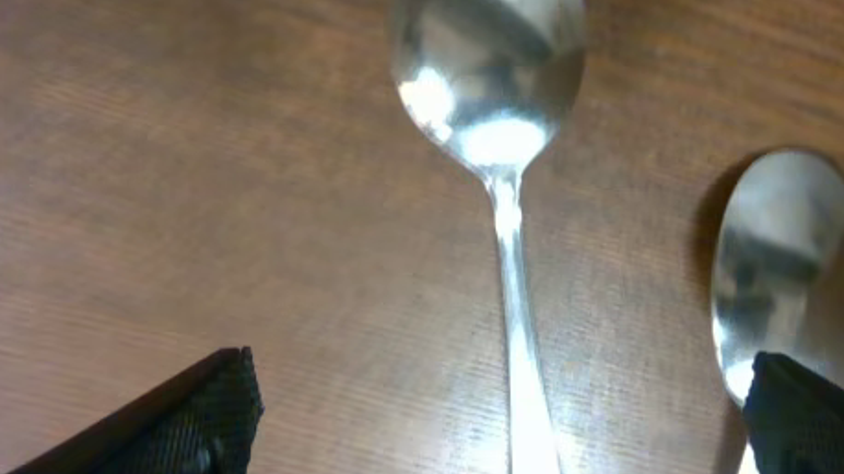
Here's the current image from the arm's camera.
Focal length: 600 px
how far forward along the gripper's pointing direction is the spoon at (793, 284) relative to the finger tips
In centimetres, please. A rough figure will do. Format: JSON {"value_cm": 5}
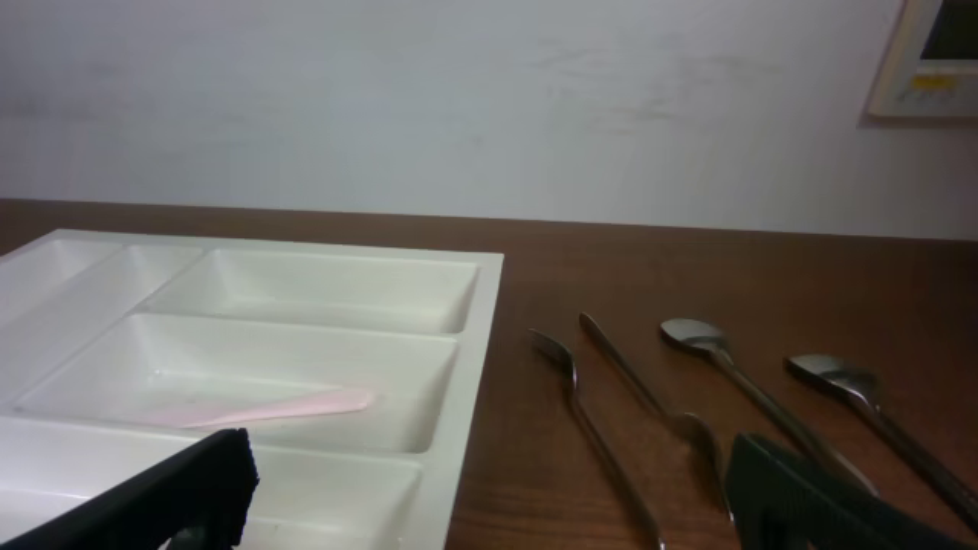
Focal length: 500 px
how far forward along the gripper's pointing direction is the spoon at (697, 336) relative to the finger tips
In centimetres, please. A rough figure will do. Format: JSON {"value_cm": 27}
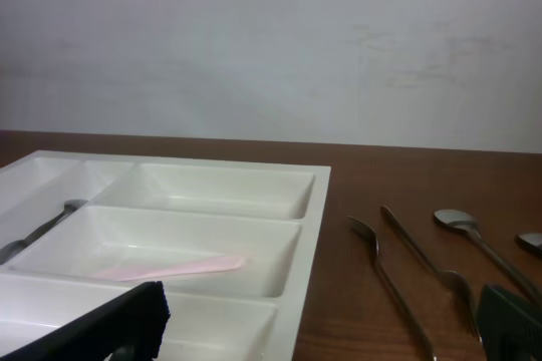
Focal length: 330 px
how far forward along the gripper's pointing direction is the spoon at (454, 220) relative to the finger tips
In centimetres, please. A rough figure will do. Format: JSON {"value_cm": 28}
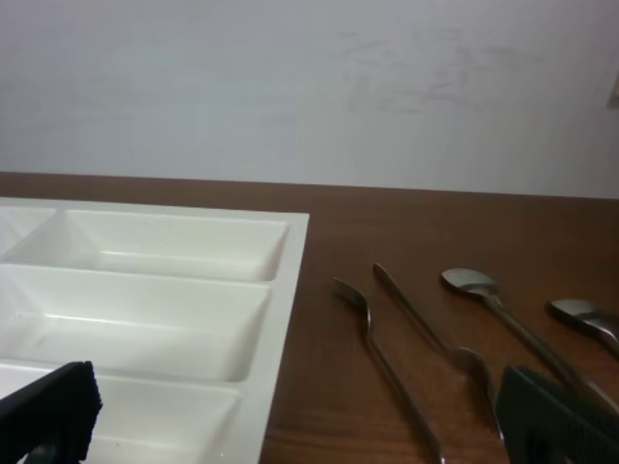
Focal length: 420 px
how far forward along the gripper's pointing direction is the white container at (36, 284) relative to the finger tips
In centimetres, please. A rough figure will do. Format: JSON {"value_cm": 23}
